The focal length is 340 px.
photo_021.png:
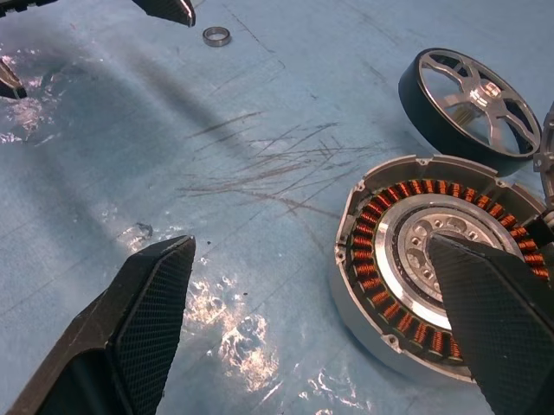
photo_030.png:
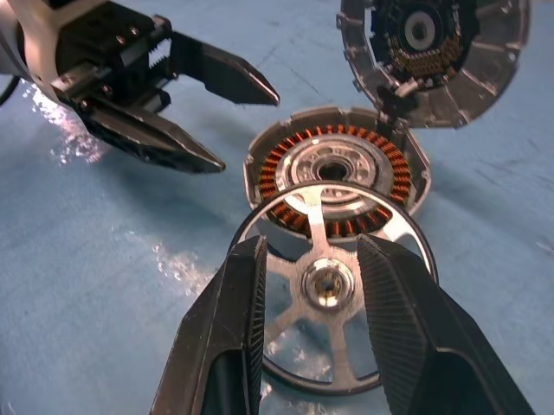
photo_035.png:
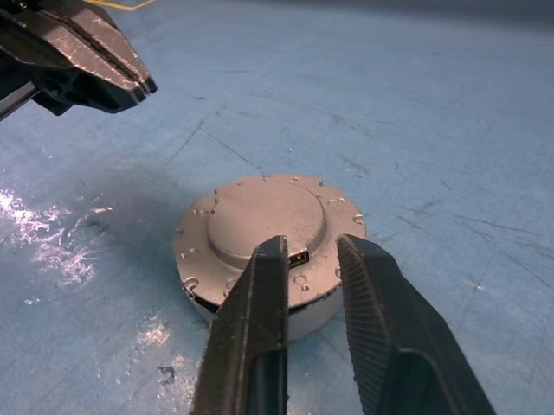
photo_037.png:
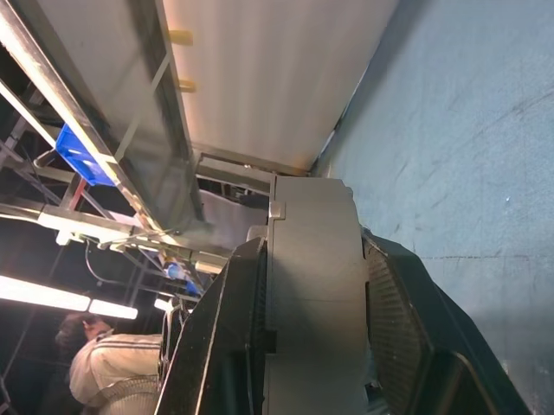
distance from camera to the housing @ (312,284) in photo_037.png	0.083m.
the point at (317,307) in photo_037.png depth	0.081m.
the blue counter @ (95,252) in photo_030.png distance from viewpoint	0.197m.
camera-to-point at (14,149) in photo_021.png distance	0.190m.
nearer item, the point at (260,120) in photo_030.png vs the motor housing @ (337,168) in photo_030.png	The motor housing @ (337,168) in photo_030.png.
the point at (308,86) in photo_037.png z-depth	0.745m.
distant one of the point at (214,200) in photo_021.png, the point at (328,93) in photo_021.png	The point at (328,93) in photo_021.png.
